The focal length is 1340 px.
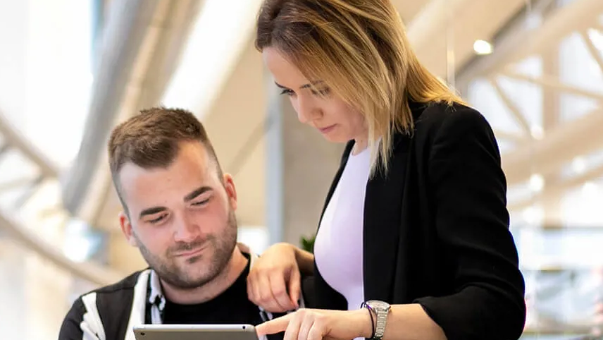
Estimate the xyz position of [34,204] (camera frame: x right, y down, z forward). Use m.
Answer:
(-2.99, 0.38, 14.92)

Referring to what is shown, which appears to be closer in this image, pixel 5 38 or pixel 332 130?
pixel 332 130

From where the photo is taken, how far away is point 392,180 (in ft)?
6.86

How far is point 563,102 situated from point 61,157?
11.5 m

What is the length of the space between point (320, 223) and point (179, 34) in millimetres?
5067

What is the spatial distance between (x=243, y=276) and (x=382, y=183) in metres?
0.75

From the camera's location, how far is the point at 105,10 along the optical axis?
52.7 ft

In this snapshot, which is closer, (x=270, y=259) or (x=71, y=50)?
(x=270, y=259)

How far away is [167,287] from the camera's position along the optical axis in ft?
9.07

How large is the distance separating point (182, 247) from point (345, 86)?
711mm

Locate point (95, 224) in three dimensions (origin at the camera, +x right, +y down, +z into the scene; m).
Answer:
(-1.83, 0.48, 11.83)

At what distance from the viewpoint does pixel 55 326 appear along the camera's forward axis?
14.4 metres

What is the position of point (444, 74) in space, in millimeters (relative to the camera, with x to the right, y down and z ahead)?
(523, -350, 4974)

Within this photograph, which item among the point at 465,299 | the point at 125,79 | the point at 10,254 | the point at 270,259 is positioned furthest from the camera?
the point at 10,254

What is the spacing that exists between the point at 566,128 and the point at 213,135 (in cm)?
610

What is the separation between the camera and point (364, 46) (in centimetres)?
214

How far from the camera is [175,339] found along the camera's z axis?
2.14m

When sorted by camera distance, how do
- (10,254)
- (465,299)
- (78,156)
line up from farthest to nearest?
1. (10,254)
2. (78,156)
3. (465,299)

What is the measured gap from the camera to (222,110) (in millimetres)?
9000

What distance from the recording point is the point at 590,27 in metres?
3.56

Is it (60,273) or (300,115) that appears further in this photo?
(60,273)

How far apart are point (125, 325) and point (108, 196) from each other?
27.7 ft

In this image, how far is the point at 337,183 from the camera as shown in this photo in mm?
2335
